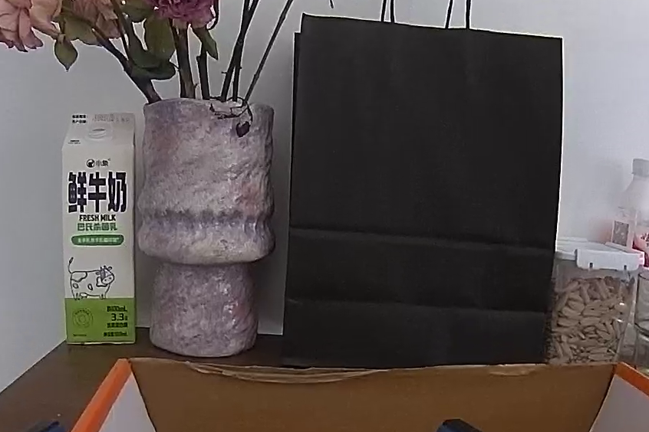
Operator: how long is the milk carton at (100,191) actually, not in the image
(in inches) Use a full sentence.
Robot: Taking its longest dimension, the milk carton at (100,191) measures about 9.1 inches.
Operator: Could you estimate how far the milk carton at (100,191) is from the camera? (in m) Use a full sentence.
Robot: Relative to the camera, the milk carton at (100,191) sits at a depth of 0.540 metres.
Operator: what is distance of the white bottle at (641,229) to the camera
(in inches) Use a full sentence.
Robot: The z-distance from the camera to the white bottle at (641,229) is 20.8 inches.
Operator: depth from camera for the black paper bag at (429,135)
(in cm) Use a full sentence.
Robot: Measured from the camera, the black paper bag at (429,135) is 49.0 centimetres away.
